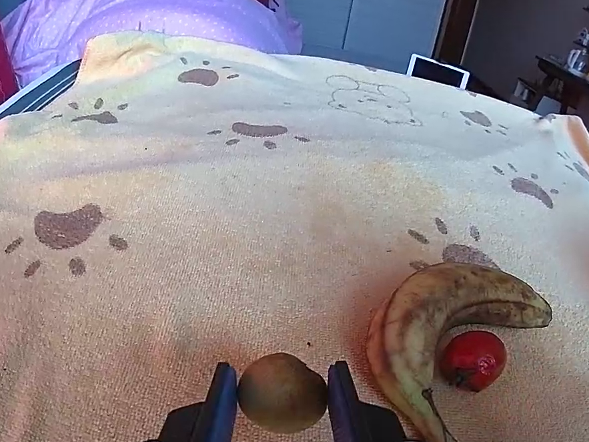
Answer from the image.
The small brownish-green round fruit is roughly 2.8cm across.
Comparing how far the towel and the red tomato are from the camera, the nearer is the red tomato.
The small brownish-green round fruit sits 12.0cm from the camera.
